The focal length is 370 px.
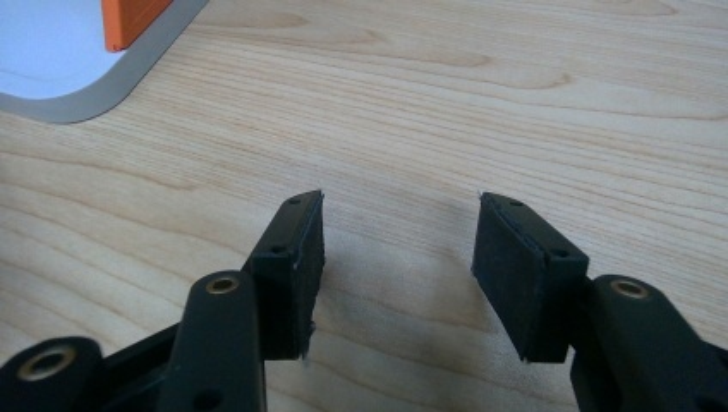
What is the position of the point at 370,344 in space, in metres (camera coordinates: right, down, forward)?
(0.002, 0.038, 0.102)

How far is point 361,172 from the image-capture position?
0.425 feet

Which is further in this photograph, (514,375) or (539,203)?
(539,203)

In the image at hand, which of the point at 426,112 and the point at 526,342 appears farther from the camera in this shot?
the point at 426,112

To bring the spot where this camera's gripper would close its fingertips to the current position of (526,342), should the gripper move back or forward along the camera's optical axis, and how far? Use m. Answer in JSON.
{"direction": "back", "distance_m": 0.039}

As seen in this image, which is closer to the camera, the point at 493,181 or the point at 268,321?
the point at 268,321

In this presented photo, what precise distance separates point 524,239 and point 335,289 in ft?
0.184

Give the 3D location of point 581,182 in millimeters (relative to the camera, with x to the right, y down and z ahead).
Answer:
(75, -8, 129)

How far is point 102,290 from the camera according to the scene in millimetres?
108

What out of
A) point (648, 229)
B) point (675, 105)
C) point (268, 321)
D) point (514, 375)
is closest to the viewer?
point (268, 321)

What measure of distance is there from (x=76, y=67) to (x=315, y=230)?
12.3 cm

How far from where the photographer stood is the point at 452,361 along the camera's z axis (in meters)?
0.100

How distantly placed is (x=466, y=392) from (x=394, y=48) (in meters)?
0.134

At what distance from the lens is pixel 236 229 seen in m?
0.118

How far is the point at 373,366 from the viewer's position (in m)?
0.099

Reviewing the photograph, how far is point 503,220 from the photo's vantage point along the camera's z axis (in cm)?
8.2

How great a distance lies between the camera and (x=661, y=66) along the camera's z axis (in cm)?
15.8

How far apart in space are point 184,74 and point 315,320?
0.115 meters

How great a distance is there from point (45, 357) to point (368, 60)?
142 mm

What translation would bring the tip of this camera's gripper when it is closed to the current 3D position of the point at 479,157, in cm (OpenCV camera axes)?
(3.3, -2.4, 2.1)

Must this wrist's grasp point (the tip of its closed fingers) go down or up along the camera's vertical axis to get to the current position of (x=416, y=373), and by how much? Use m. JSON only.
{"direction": "down", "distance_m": 0.038}

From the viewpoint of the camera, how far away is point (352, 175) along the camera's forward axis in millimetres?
129

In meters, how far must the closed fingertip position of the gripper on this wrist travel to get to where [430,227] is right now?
0.014

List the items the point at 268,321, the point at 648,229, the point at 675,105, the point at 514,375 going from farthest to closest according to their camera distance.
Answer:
the point at 675,105 > the point at 648,229 > the point at 514,375 > the point at 268,321

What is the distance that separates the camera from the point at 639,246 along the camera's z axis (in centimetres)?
11.7

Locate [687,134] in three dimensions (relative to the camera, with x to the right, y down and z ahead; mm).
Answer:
(122, -27, 140)

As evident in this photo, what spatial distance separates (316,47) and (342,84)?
0.084ft
